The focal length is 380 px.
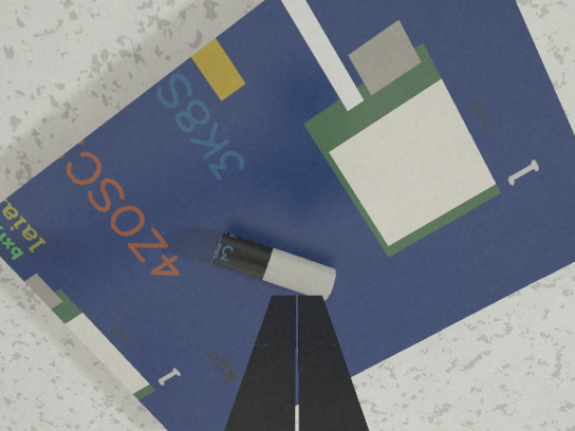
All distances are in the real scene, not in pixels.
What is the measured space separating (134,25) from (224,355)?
0.153m

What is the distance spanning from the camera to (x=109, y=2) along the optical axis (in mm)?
158

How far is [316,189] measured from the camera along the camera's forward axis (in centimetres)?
15.6

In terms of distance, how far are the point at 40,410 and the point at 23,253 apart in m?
0.114

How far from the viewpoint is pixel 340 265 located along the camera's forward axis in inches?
6.52

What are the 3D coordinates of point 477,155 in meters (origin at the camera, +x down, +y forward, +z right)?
(-0.024, 0.149, 0.076)

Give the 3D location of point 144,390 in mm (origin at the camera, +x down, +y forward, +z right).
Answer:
(88, 191, -72)

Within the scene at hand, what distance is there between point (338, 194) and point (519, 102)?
7.8cm

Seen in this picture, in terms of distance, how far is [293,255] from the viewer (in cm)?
15.9

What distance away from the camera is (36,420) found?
8.94 inches

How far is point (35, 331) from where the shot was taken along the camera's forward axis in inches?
8.20

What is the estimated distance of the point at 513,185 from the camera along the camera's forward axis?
0.151 m

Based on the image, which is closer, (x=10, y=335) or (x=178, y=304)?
(x=178, y=304)

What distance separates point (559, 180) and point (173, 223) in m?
0.162

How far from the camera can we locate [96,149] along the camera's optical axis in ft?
0.512

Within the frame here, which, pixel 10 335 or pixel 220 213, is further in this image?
pixel 10 335
